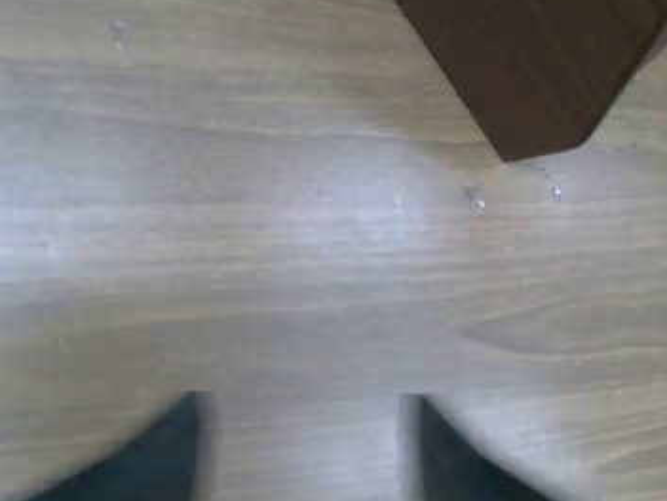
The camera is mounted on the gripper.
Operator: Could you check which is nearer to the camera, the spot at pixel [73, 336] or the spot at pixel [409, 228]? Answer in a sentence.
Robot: In this photo, of the spot at pixel [73, 336] and the spot at pixel [409, 228], the one closer to the camera is the spot at pixel [73, 336].
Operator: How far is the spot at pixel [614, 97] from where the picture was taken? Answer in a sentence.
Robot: The image puts the spot at pixel [614, 97] at a depth of 9.6 in.
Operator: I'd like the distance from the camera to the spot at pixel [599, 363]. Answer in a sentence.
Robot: From the lens, the spot at pixel [599, 363] is about 13.1 in away.
